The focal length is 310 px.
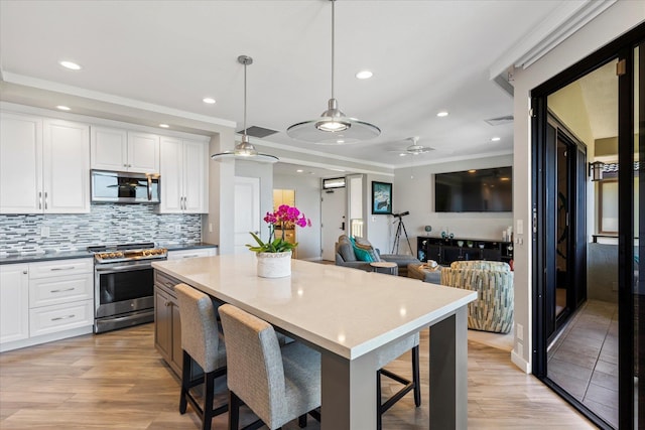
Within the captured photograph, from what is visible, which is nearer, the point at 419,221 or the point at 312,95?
the point at 312,95

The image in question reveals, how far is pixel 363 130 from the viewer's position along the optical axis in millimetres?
1896

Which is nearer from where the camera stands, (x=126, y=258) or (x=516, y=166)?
(x=516, y=166)

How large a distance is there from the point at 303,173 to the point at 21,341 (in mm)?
6106

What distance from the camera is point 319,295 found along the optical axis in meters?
1.63

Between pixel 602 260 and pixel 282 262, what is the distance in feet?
13.6

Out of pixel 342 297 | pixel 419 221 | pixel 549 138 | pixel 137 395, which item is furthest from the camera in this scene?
pixel 419 221

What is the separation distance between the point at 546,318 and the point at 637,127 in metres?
1.60

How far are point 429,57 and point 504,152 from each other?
484 cm

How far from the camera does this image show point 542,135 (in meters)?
2.49

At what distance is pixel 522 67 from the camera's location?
8.35 feet

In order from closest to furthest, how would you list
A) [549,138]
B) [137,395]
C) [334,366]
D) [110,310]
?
[334,366] < [137,395] < [549,138] < [110,310]

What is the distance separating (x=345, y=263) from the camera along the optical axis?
485cm

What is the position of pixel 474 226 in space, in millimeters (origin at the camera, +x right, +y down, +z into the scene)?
(3385, 247, 6988)

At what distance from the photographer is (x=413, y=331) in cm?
126

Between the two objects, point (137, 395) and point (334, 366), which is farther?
point (137, 395)

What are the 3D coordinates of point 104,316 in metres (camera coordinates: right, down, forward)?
(-2.37, 1.10, 3.40)

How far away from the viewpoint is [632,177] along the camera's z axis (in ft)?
5.53

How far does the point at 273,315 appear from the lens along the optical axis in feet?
4.33

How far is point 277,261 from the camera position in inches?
81.5

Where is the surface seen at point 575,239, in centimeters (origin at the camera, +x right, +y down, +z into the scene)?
(293, 28, 362)

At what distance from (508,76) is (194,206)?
3900 mm

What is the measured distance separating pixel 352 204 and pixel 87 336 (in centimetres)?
617
